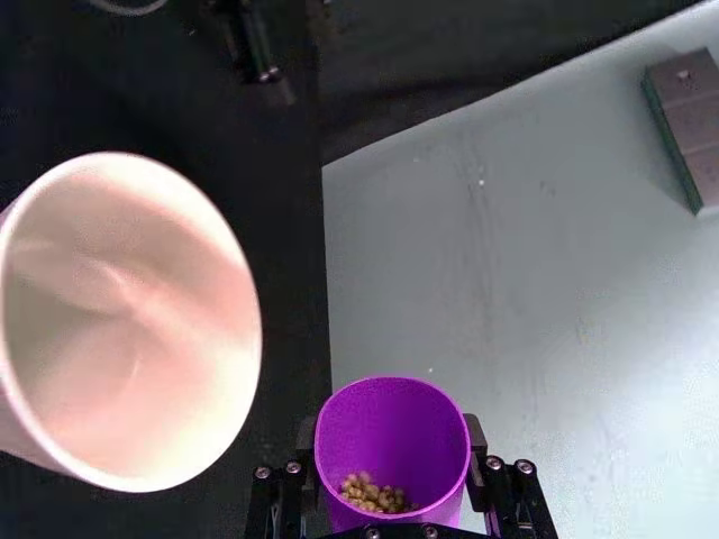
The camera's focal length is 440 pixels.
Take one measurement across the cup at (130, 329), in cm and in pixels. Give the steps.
Actual size ~ 12.7 cm
Endpoints: (130, 155), (130, 491)
Apparent size = 491 - 155 = 336 px
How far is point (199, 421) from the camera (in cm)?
20.8
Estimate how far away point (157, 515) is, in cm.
25.0
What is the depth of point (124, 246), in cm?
22.4
